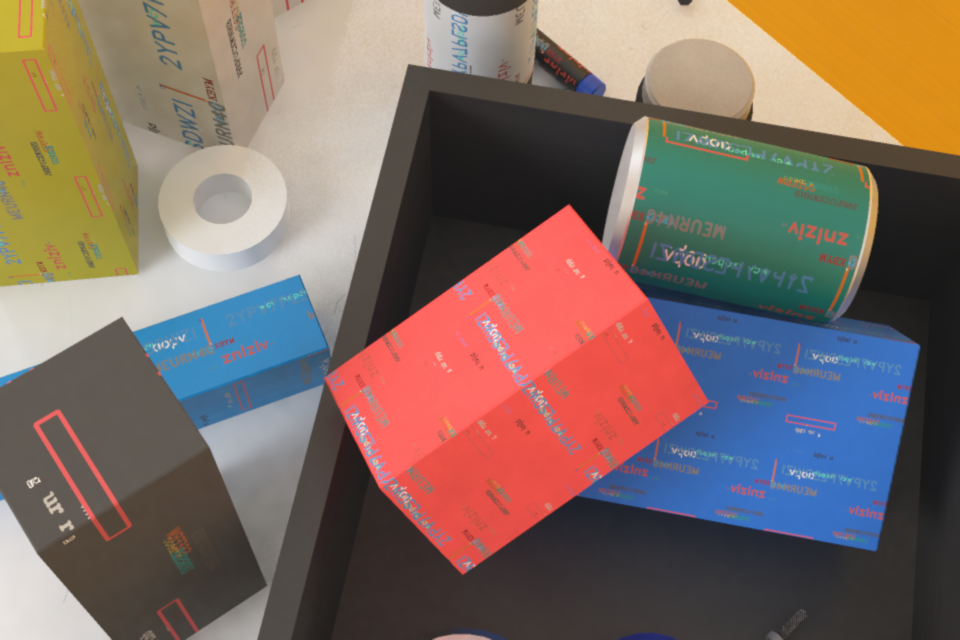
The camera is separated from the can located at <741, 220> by 616 millimetres.
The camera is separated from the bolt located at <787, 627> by 683 millimetres.
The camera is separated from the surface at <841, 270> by 619 millimetres.
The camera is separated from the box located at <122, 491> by 523 millimetres.
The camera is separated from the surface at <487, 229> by 786 millimetres.
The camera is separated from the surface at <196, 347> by 710 millimetres.
